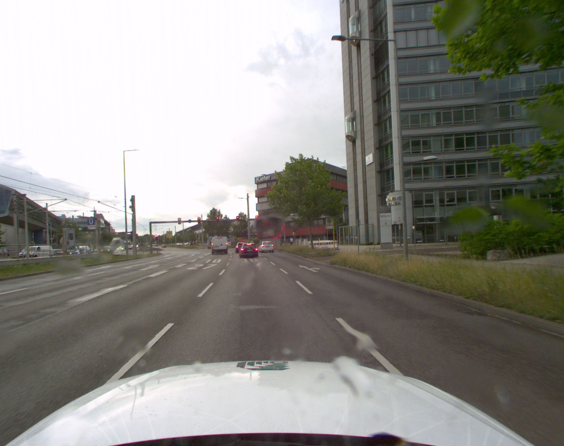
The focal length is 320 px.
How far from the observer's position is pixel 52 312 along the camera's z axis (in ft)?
21.8

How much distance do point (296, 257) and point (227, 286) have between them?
18.9 meters

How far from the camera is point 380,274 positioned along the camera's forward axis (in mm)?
13190

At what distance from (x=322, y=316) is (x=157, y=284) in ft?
24.6

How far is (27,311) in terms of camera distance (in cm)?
686

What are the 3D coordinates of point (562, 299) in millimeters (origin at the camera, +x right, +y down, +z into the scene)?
(4926, 1351, 5930)

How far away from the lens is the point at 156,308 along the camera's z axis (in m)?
7.07

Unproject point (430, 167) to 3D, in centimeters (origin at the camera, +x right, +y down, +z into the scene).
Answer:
(1913, -702, 4331)

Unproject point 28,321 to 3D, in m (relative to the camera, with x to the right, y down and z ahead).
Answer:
(-5.13, 1.96, 5.88)

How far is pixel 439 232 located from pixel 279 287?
127 feet

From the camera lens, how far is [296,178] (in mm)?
33514

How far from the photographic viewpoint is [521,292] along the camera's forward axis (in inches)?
269

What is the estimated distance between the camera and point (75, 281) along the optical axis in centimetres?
1249

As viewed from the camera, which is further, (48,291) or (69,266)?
(69,266)

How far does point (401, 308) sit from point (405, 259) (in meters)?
9.14

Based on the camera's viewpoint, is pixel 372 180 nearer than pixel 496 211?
No

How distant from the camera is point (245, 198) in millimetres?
68850

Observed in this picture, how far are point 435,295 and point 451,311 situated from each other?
2.03 metres

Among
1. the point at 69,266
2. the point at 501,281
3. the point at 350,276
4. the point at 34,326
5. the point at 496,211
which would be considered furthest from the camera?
the point at 496,211

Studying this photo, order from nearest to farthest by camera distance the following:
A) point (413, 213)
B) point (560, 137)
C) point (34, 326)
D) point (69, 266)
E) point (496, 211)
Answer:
point (34, 326), point (560, 137), point (69, 266), point (496, 211), point (413, 213)

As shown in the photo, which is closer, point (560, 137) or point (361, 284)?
point (560, 137)

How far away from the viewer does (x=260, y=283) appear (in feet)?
37.2

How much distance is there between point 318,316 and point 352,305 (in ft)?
4.62
